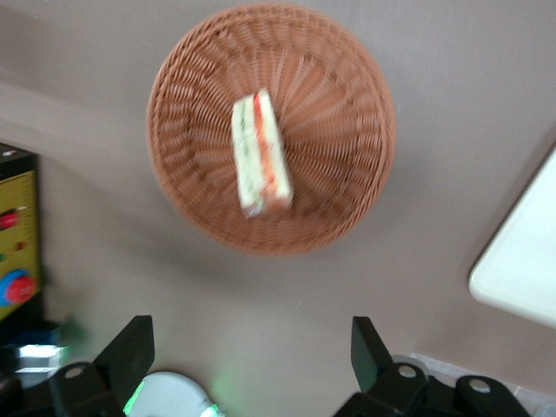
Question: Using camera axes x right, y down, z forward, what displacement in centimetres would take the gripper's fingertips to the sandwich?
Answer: (-0.8, -11.7, 19.7)

